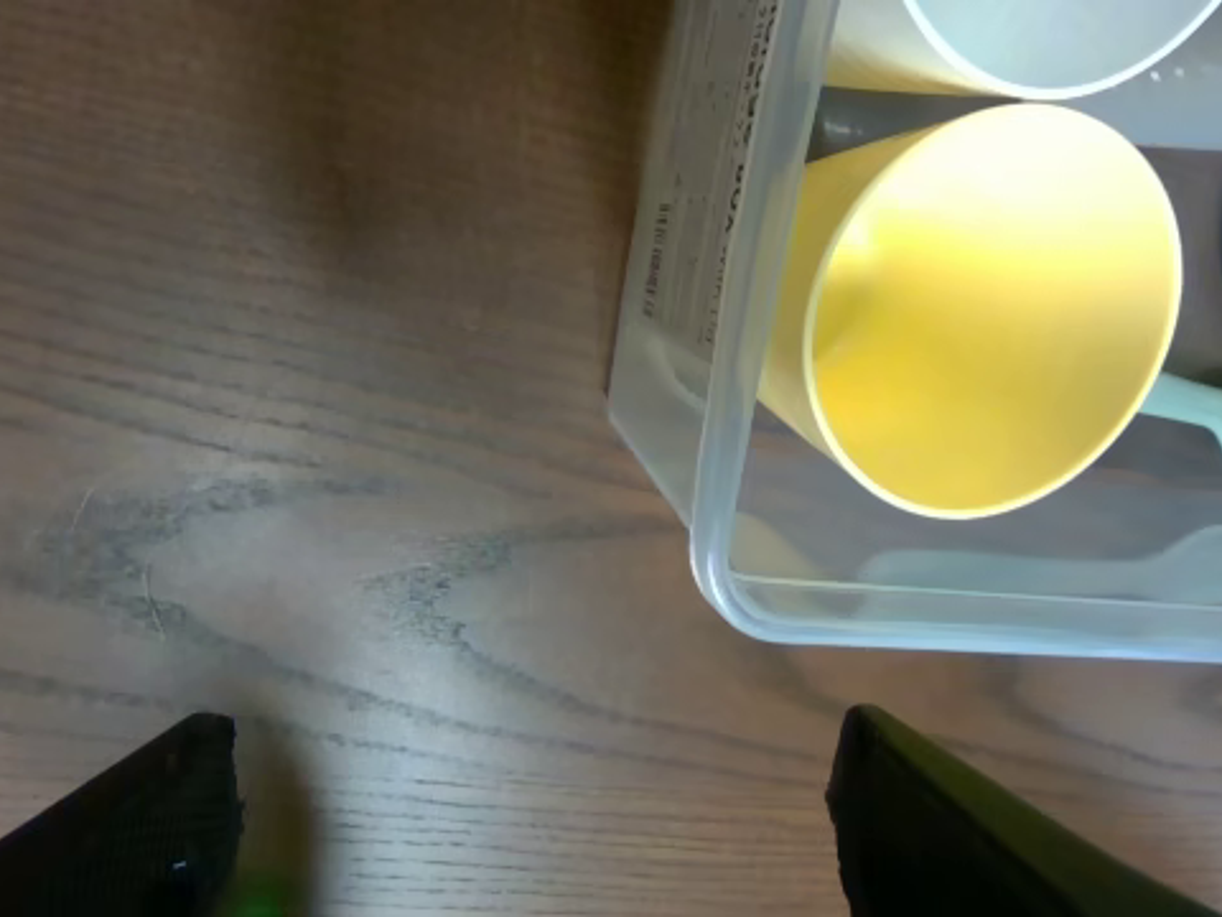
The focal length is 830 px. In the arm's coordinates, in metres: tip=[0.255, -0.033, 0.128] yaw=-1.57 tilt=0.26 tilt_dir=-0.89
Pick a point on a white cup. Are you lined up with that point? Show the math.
White cup: at (1029, 49)
Spot straight below the gripper: (411, 433)
Offset right in the image ≈ 0.100 m
Offset up in the image ≈ 0.088 m
Image right, in the arm's axes = (cos(yaw), sin(yaw)) = (cos(-1.57), sin(-1.57)) = (0.001, -1.000)
Image up, in the arm's axes = (-sin(yaw), cos(yaw)) = (1.000, 0.001)
Move = offset right × image right + offset up × image up = 0.100 × (0.001, -1.000) + 0.088 × (1.000, 0.001) = (0.088, -0.100) m
New position = tip + move = (0.255, -0.033) + (0.088, -0.100) = (0.343, -0.133) m
Length of the move = √(0.088² + (-0.100)²) = 0.133 m
Lined up (within 0.02 m)? 0.133 ≥ 0.02, so no
